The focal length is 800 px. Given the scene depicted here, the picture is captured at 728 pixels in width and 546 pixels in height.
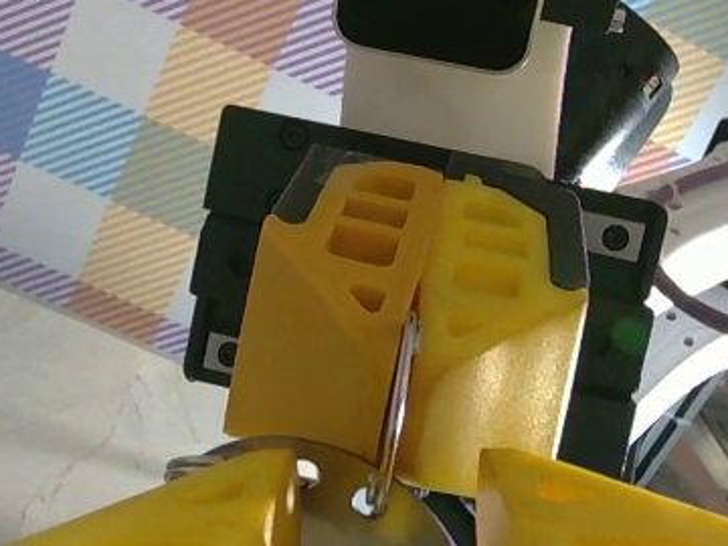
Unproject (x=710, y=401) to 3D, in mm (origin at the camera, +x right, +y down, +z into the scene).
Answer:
(503, 185, 1160)

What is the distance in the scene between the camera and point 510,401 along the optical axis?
107mm

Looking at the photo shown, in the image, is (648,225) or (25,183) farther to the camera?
(25,183)

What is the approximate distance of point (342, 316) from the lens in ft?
0.336

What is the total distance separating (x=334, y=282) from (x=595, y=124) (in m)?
0.154

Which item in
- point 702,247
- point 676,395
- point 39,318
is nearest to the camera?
point 702,247

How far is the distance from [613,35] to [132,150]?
0.559m

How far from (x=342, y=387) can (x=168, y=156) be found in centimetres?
64.5

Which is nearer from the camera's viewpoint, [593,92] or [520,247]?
[520,247]

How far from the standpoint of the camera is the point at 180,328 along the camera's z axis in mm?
780

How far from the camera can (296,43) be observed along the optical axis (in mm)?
667

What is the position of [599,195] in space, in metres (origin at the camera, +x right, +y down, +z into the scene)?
(0.053, -0.018, 0.178)

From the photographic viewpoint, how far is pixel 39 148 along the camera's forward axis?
28.03 inches

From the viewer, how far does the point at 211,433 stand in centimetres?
64.0

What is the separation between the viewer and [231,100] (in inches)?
27.13

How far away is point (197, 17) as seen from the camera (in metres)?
0.661

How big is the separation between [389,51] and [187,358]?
8.5 cm

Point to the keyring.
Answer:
(401, 393)
